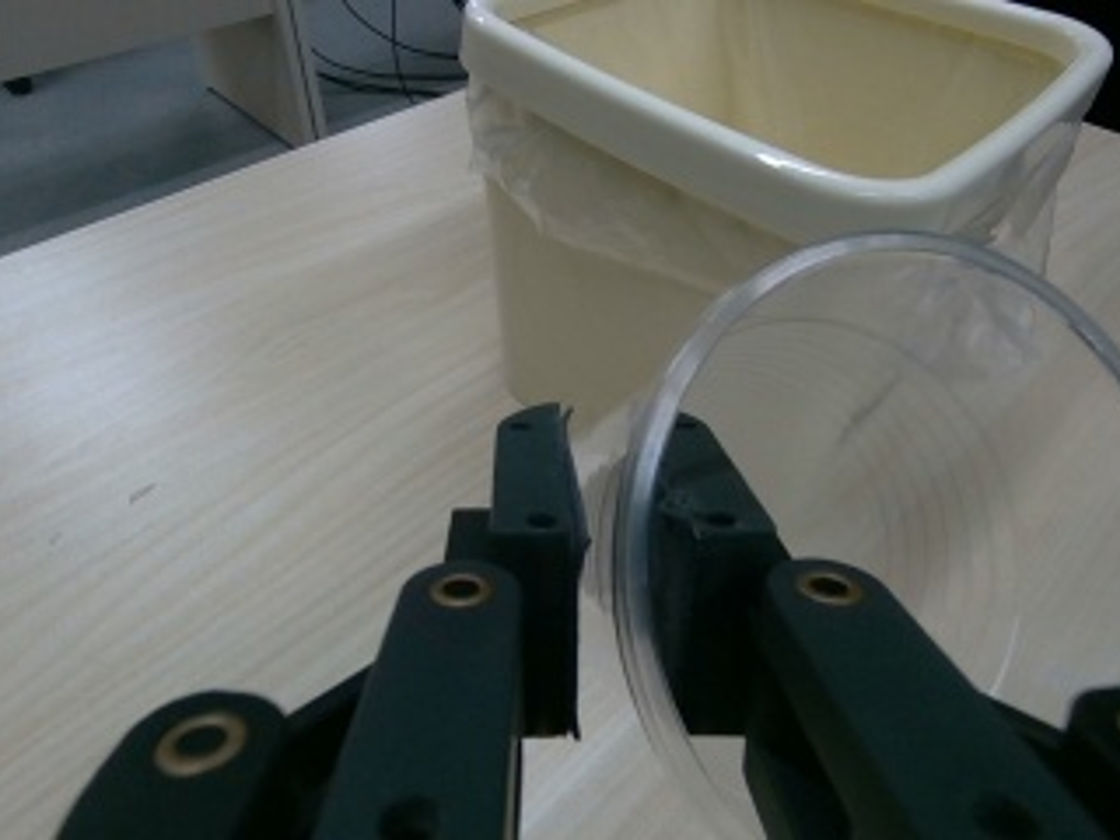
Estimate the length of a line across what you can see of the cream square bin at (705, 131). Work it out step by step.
Physical span ≈ 17.9 cm
Opposite edges: (491, 210), (1048, 210)
Span in pixels = 1048 - 491 = 557 px
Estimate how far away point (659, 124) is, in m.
0.189
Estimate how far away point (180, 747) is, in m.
0.056
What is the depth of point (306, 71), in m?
1.706
